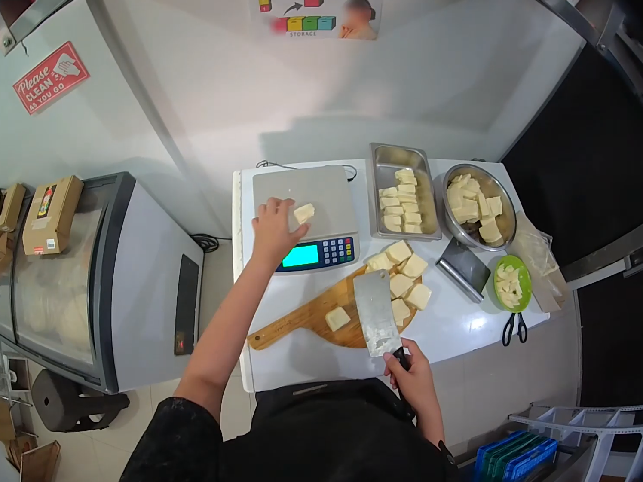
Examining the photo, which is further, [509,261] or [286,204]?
[509,261]

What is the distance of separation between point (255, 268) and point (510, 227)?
2.099 ft

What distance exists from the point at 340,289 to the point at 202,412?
1.282ft

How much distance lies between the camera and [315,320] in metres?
0.524

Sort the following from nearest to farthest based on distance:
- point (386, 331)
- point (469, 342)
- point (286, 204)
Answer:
1. point (386, 331)
2. point (286, 204)
3. point (469, 342)

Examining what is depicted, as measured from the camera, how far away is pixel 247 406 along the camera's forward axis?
451mm

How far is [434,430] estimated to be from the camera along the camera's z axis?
0.282 metres

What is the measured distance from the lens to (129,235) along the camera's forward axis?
653mm

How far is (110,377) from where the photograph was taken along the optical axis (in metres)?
0.480

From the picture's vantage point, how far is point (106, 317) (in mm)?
517

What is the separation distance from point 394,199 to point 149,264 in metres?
0.800

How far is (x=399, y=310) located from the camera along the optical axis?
20.24 inches

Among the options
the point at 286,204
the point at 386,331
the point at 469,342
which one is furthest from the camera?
the point at 469,342

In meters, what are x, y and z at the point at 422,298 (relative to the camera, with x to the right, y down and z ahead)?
(0.213, 0.118, 0.517)

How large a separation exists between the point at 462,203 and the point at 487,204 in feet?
0.320

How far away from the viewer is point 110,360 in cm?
50.1

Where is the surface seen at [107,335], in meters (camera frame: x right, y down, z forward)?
(-0.579, 0.251, 0.505)

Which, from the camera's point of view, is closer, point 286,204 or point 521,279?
point 286,204

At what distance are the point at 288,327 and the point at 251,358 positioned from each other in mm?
104

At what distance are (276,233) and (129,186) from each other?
22.84 inches

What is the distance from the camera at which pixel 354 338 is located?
20.55 inches

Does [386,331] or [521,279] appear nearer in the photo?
[386,331]

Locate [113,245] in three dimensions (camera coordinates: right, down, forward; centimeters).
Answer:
(-58.3, 0.4, 57.3)
